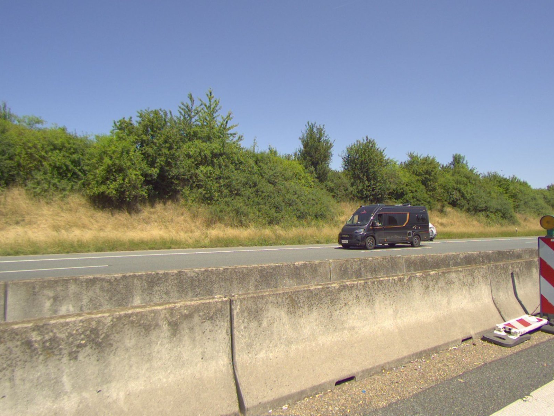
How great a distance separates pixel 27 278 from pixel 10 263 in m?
3.88

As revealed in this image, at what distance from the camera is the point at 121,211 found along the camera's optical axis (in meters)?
23.7

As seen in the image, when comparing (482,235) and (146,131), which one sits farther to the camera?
(482,235)

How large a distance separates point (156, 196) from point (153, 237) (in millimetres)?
7648

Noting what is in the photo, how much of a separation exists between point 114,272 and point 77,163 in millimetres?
18016

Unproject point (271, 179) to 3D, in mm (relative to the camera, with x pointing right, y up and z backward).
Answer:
(-491, 2459, -30573)

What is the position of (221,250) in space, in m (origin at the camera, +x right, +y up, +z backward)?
(-2.79, -2.04, -17.19)

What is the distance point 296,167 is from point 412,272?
27.6m

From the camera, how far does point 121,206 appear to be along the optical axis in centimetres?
2413

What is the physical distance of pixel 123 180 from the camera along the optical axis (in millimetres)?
22955

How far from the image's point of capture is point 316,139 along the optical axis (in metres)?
36.1

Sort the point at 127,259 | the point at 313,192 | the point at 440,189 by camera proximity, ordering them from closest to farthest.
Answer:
1. the point at 127,259
2. the point at 313,192
3. the point at 440,189

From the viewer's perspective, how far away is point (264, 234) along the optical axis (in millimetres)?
23326

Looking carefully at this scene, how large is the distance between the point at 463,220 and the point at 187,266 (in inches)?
1670

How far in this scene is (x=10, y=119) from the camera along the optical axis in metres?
26.6

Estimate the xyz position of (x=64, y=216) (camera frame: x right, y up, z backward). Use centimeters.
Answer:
(-1321, -49, -2121)

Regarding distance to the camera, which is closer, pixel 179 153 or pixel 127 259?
pixel 127 259

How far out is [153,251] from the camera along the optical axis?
16.6 metres

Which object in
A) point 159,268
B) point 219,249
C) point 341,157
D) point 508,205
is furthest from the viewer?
point 508,205

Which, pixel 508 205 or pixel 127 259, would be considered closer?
pixel 127 259

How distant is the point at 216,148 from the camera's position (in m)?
28.3

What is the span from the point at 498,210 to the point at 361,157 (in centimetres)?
2424

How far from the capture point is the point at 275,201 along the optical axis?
28393 mm
